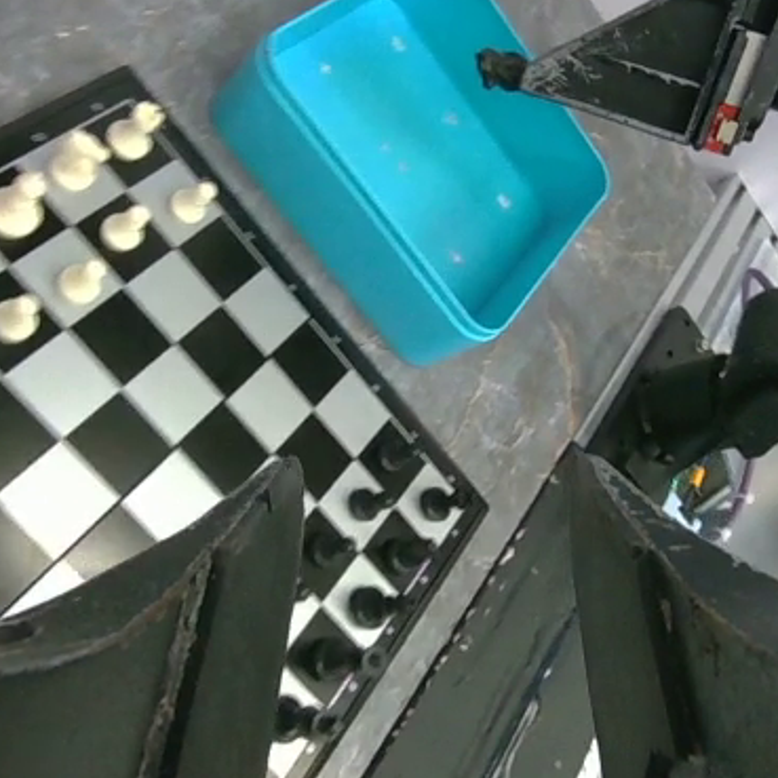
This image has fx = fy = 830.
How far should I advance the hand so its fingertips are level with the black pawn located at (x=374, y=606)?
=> 8.1 centimetres along the approach axis.
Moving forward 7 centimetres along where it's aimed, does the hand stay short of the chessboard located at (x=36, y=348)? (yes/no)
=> yes
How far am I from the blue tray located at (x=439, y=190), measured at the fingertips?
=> approx 37.8 centimetres
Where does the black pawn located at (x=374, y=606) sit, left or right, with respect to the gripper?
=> Left, no doubt.
